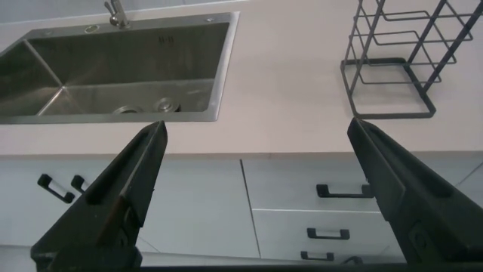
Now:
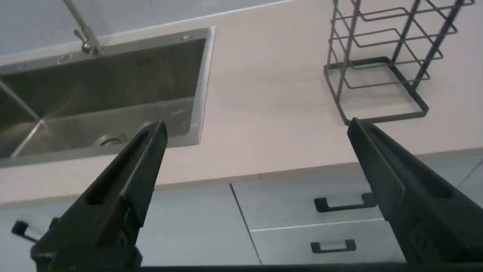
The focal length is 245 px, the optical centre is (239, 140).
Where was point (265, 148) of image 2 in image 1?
[277, 130]
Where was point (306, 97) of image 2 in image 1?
[320, 88]
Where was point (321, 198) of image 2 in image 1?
[323, 184]
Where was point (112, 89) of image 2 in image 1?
[133, 63]
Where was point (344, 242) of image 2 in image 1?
[339, 231]
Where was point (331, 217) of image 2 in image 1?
[330, 205]
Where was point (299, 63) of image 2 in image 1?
[318, 56]
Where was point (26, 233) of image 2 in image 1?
[50, 187]
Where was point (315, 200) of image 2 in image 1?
[317, 186]
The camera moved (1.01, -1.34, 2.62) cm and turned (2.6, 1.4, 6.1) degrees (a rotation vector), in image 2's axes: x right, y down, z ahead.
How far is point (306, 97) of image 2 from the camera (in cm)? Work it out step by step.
Match in image 1: (320, 88)
Lens distortion: small
Without the rotation = (320, 88) rotated by (-2.6, -1.4, -6.1) degrees = (307, 92)
Parallax in y = 92 − 97 = -5 px, too small to triangulate
Estimated depth ≈ 37.1 cm
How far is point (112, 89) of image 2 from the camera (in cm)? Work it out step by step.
Match in image 1: (133, 63)
Lens distortion: small
Without the rotation = (133, 63) rotated by (-2.6, -1.4, -6.1) degrees = (120, 86)
Parallax in x = 120 − 112 = 8 px, too small to triangulate
Estimated depth ≈ 68.6 cm
